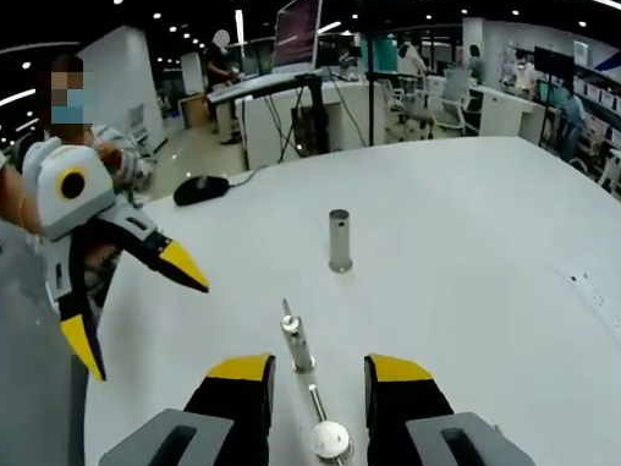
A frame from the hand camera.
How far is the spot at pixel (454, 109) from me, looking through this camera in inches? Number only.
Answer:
78.1
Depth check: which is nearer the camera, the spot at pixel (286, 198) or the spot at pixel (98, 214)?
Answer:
spot at pixel (98, 214)
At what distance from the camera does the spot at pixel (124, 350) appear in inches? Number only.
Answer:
7.9
